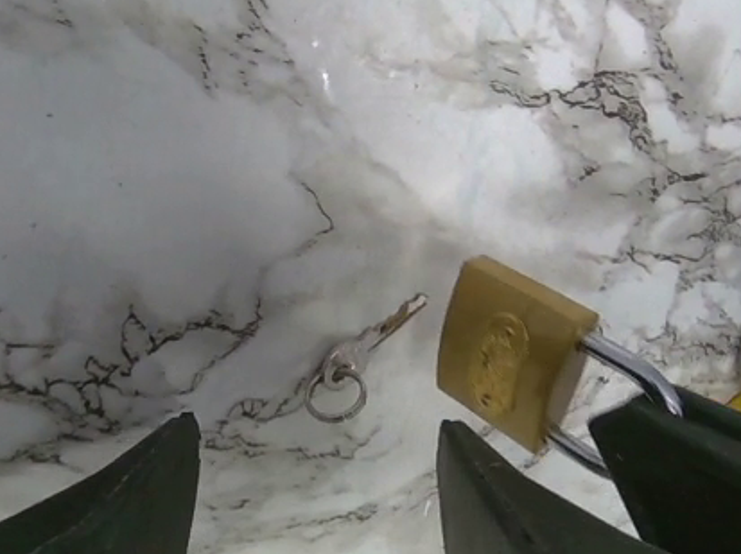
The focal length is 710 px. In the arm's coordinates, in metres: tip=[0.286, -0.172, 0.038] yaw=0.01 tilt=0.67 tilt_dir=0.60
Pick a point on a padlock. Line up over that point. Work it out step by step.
Padlock: pixel (517, 341)
Going straight down, the gripper lands at: (264, 384)
Gap right in the image ≈ 0.041 m
Gap up in the image ≈ 0.017 m
Image right, in the arm's axes = (cos(yaw), sin(yaw)) = (cos(0.01), sin(0.01)) = (1.000, 0.010)
Image up, in the arm's axes = (-sin(yaw), cos(yaw)) = (-0.010, 1.000)
Move = gap right × image right + gap up × image up = 0.041 × (1.000, 0.010) + 0.017 × (-0.010, 1.000) = (0.041, 0.017) m
Target = tip + move = (0.286, -0.172) + (0.041, 0.017) = (0.327, -0.155) m
Distance to move = √(0.041² + 0.017²) = 0.044 m
Lined up before moving (within 0.02 m)? 0.044 ≥ 0.02, so no
